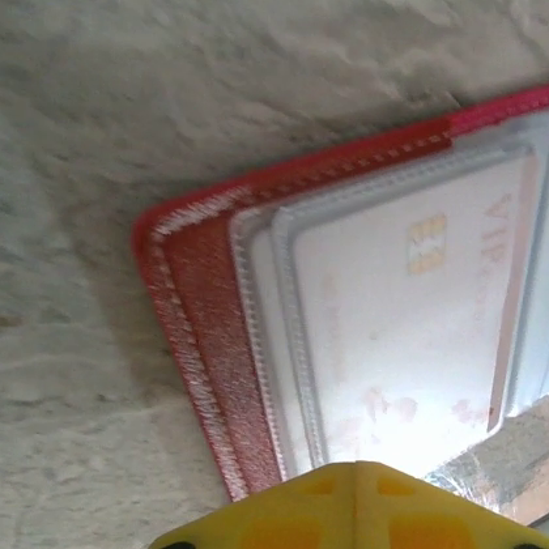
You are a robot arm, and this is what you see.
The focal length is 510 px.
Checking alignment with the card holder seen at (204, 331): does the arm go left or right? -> left
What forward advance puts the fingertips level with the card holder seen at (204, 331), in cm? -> 1.1
